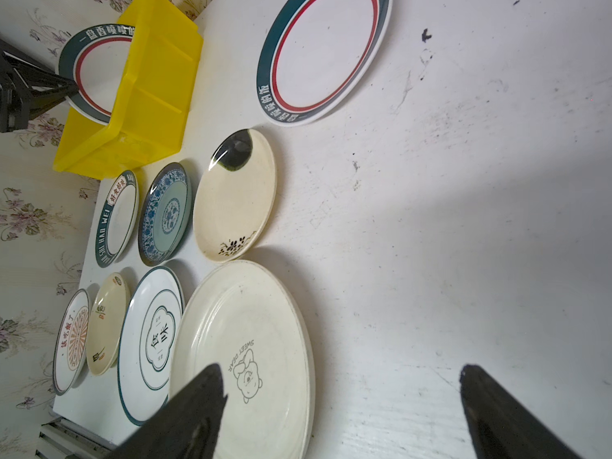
Distance between the teal plate at 166,213 and the large cream plate at 248,339 please
(A) 0.278 m (B) 0.541 m
A
Estimate how far the spot at pixel 513,190 lies from the countertop at 536,192 in the physical scene. Use m.
0.012 m
What depth would a depth sensor at the camera report for the large cream plate at 248,339?
(A) 0.205 m (B) 0.289 m
B
When you look at this picture and think about how far things are from the camera, which would you say is nearer, the countertop at 536,192 or the teal plate at 166,213?
(A) the countertop (B) the teal plate
A
Along the viewing direction, how far away is the spot at pixel 295,64?
(A) 0.036 m (B) 0.326 m (C) 0.075 m (D) 0.157 m
B
Depth to the spot at pixel 27,142, please.
(A) 1.444 m (B) 0.741 m (C) 2.815 m (D) 0.380 m
B
Compute the depth of the spot at pixel 218,162 in camera coordinates.
(A) 0.119 m (B) 0.373 m (C) 0.663 m (D) 0.210 m
B
How much distance separates the camera from the spot at pixel 513,190?
(A) 0.660 m (B) 0.321 m (C) 0.076 m (D) 0.156 m
D
